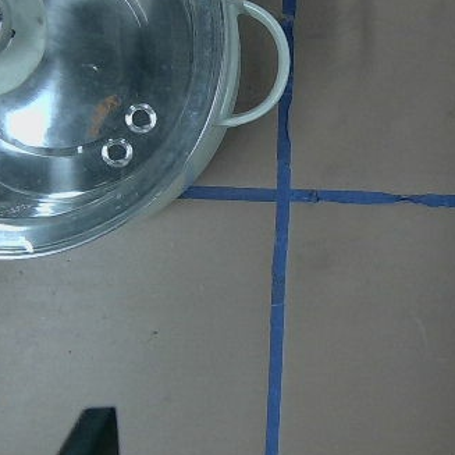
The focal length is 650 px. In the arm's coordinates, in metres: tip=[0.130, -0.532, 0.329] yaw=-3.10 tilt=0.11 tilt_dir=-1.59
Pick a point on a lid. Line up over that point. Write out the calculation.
Lid: pixel (24, 64)
Going straight down, the gripper lands at: (278, 258)
Gap right in the picture ≈ -0.125 m
Gap up in the picture ≈ 0.118 m
Picture right, in the arm's axes = (cos(yaw), sin(yaw)) = (cos(-3.10), sin(-3.10)) = (-0.999, -0.042)
Picture up, in the arm's axes = (-sin(yaw), cos(yaw)) = (0.042, -0.999)
Move = gap right × picture right + gap up × picture up = -0.125 × (-0.999, -0.042) + 0.118 × (0.042, -0.999) = (0.130, -0.113) m
Goal = tip + move = (0.130, -0.532) + (0.130, -0.113) = (0.260, -0.645) m
Distance to move = √(0.130² + (-0.113)²) = 0.172 m
Lined up before moving (within 0.02 m)? 0.172 ≥ 0.02, so no
